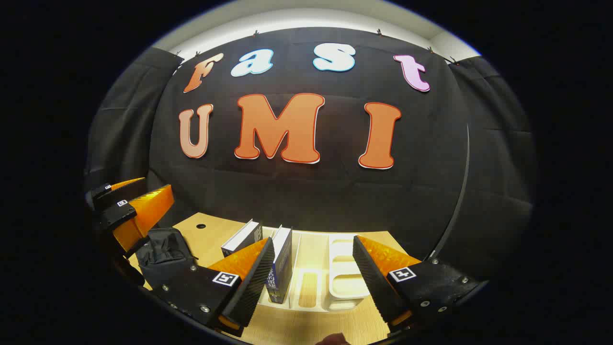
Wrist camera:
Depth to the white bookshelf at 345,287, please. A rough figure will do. 230 mm
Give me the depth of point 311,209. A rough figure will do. 654 mm
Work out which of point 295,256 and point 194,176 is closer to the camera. Point 295,256
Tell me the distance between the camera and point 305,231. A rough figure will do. 702 mm
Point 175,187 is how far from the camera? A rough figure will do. 713 mm
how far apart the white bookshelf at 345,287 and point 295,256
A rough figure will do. 220 mm
